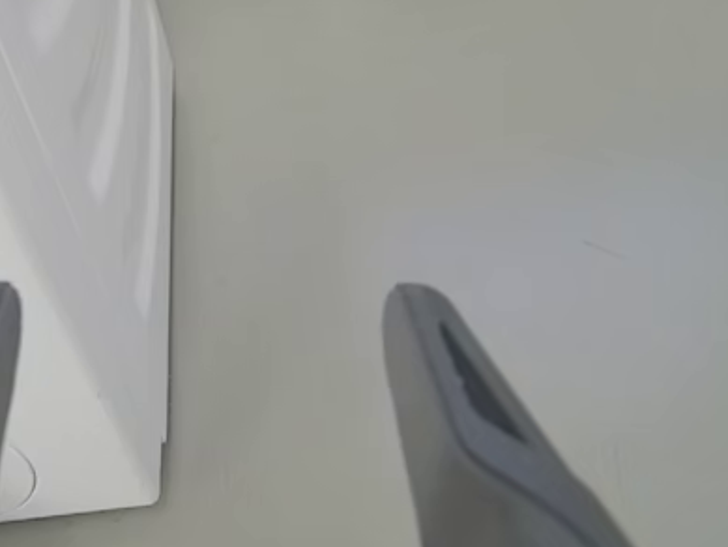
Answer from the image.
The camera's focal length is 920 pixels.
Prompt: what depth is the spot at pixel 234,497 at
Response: approx. 47.6 centimeters

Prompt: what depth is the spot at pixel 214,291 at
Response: approx. 57.2 centimeters

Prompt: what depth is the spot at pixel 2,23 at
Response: approx. 30.1 centimeters

